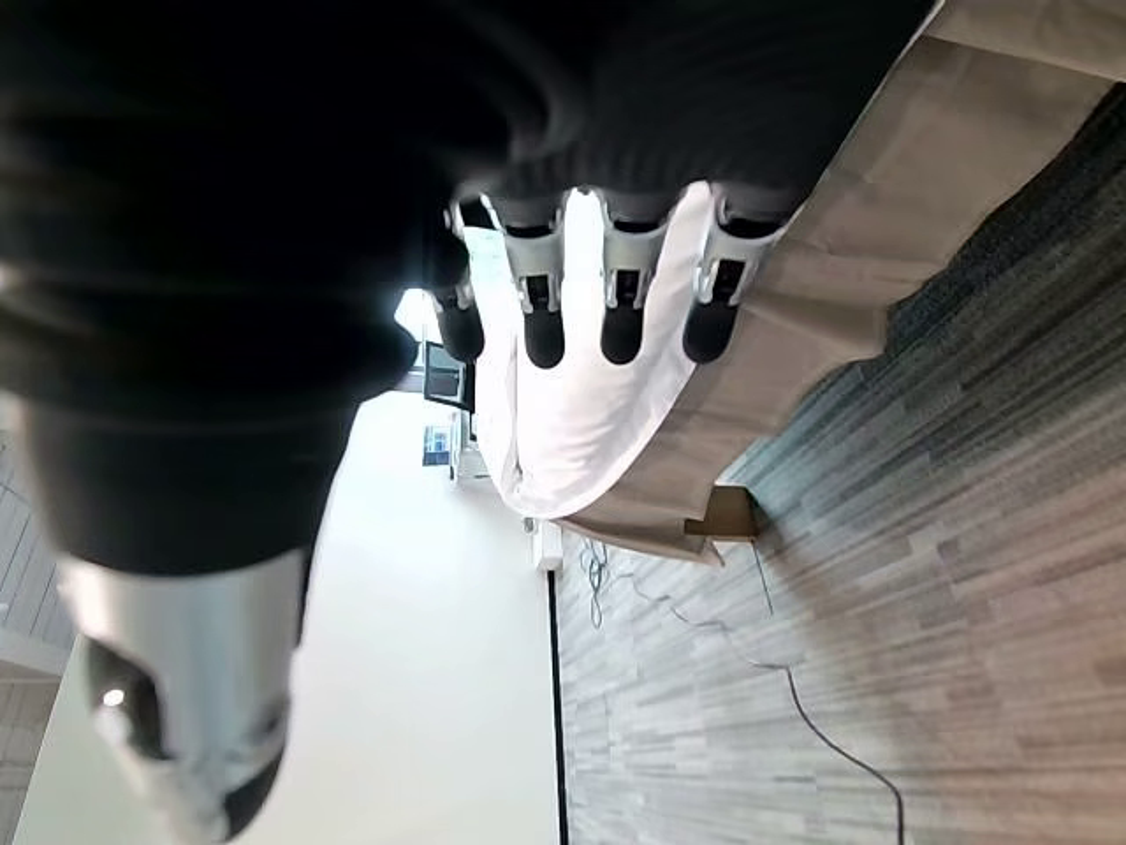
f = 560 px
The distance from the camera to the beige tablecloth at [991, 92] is 403 millimeters.
